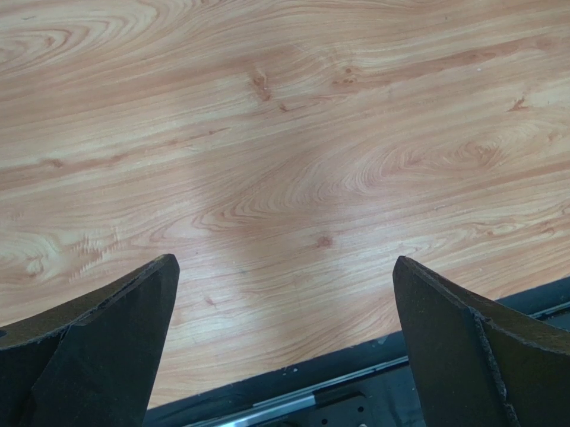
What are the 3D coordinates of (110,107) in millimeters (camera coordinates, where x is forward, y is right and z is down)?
(372, -169, -103)

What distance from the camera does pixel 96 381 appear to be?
0.09 meters

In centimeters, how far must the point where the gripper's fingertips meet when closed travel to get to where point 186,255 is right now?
25.6

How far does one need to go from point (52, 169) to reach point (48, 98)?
2.65 inches

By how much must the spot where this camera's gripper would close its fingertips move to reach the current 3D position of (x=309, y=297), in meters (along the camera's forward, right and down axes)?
(0.251, 0.025, 0.067)

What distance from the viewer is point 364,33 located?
1.310ft

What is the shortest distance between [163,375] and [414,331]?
0.33m

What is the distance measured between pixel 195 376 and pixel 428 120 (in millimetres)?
361

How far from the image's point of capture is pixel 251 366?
39.5cm

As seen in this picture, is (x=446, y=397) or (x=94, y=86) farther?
(x=94, y=86)

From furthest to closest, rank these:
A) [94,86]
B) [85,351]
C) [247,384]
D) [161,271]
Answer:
[247,384], [94,86], [161,271], [85,351]

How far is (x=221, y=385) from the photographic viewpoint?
39.3 cm

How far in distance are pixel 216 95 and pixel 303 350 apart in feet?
0.91

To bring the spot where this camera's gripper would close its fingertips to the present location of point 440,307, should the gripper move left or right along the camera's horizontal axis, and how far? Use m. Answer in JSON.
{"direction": "right", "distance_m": 0.042}

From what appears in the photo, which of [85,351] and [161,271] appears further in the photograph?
[161,271]

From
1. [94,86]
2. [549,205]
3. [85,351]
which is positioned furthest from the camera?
[549,205]

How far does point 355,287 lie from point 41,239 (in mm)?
315

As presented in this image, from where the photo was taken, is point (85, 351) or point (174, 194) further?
point (174, 194)

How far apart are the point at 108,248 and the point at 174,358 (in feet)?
0.42

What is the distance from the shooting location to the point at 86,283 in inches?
14.70

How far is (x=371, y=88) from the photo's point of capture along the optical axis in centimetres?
40.2

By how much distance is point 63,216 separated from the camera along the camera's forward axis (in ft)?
1.21

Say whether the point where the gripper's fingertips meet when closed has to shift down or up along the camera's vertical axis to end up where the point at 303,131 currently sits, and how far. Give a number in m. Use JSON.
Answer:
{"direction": "up", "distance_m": 0.104}

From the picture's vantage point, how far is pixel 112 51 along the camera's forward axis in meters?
0.37

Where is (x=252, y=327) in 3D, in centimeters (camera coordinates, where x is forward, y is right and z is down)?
(39.4, -3.4, 11.7)

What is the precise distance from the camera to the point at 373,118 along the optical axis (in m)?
0.40

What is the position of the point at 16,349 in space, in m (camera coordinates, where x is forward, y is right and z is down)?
(0.062, -0.044, 0.022)
